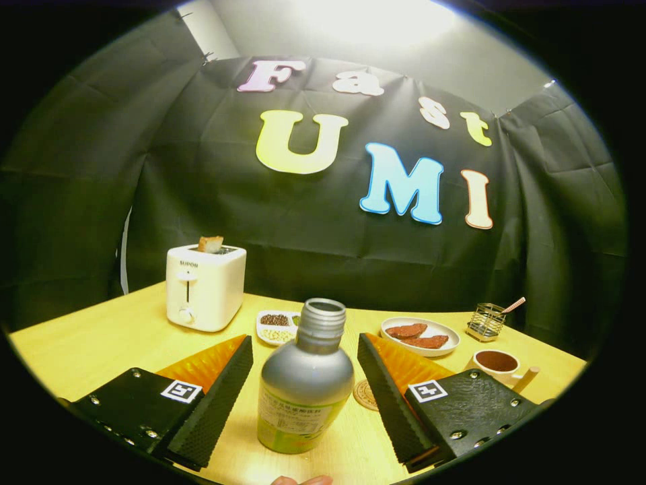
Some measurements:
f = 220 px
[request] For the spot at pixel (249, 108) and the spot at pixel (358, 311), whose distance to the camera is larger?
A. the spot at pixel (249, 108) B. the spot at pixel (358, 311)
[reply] A
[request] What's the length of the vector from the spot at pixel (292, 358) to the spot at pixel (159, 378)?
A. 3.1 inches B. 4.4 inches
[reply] A
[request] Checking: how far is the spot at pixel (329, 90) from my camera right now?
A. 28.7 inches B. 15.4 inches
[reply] A
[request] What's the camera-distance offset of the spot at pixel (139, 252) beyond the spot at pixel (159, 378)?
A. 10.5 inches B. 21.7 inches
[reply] B
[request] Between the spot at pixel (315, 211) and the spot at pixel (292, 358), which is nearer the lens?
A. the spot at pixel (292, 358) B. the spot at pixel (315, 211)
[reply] A
